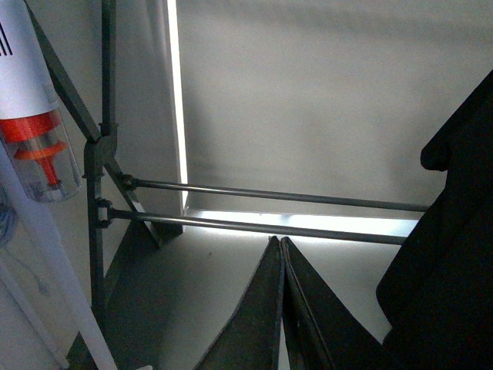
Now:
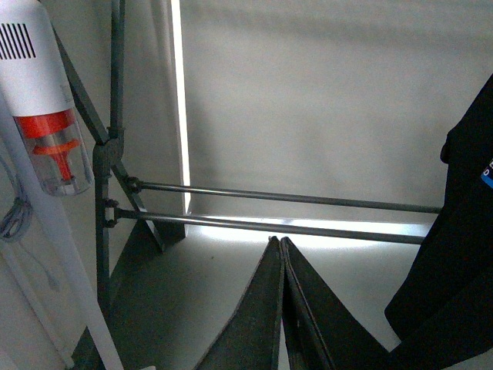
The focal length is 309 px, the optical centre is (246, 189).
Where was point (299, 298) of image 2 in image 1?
on the gripper
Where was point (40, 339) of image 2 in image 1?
[32, 343]
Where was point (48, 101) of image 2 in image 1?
[30, 102]
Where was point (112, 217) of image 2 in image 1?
[105, 218]
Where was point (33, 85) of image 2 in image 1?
[12, 85]
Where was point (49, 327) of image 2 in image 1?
[41, 331]
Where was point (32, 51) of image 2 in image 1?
[8, 48]
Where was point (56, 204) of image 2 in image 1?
[43, 210]
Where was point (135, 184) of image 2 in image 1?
[129, 182]
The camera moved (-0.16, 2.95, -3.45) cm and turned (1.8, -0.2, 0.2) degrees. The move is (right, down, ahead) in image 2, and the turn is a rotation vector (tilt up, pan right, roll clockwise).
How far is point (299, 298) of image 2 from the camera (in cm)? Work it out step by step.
Match in image 1: it moves with the camera, so can't triangulate
Depth by eye ~ 7.5 cm
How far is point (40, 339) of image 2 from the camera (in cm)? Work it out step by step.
Match in image 1: (32, 343)
Lens distortion: small
Corrected for the turn = (32, 343) rotated by (-1.8, 0.2, -0.2) degrees = (31, 356)
Parallax in y = 356 - 339 = 17 px
Pixels from centre = 356 - 189 = 167 px
Depth = (focal length * move down - pixels from centre * move ahead) / parallax = (309 * 2.95 - 167 * (-3.45)) / 17 = (911.55 - (-576.15)) / 17 = 1487.7 / 17 = 87.5 cm
